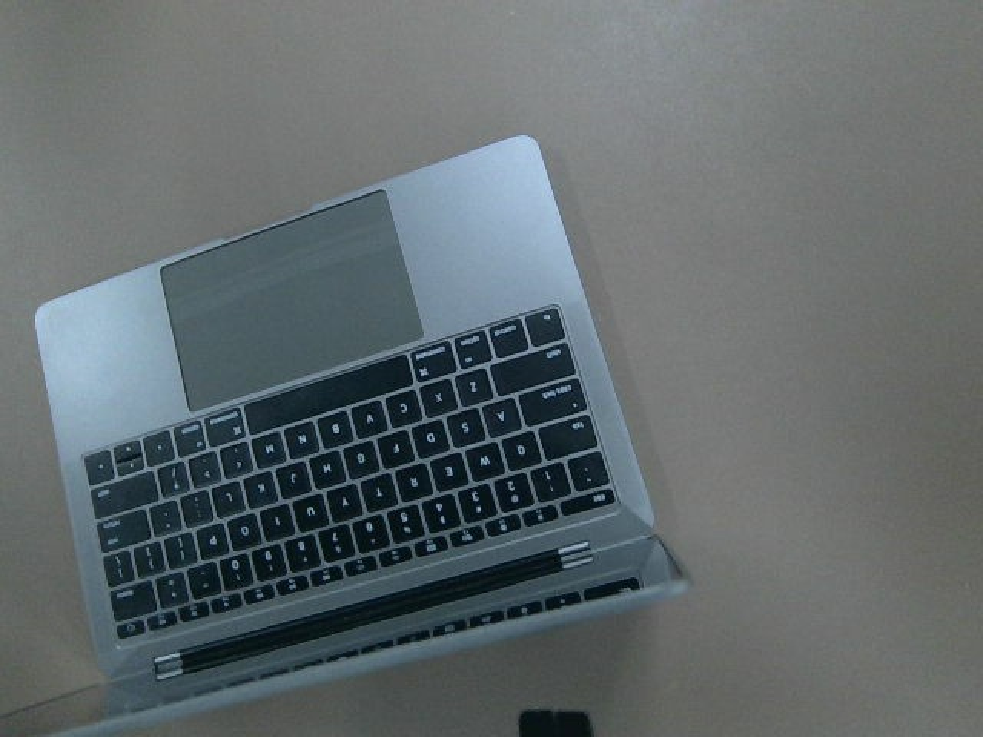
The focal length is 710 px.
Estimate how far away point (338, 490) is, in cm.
36.4
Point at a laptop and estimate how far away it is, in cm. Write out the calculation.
Position in the image: (346, 456)
Opposite edges: (74, 538), (603, 362)
Span in the image = √((603 - 74)² + (538 - 362)²) = 558 px
Real span ≈ 30.3 cm
Distance = focal length · real span / span in the image = 710 · 30.3 / 558 = 38.6 cm
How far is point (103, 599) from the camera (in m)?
0.383
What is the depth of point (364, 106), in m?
0.397
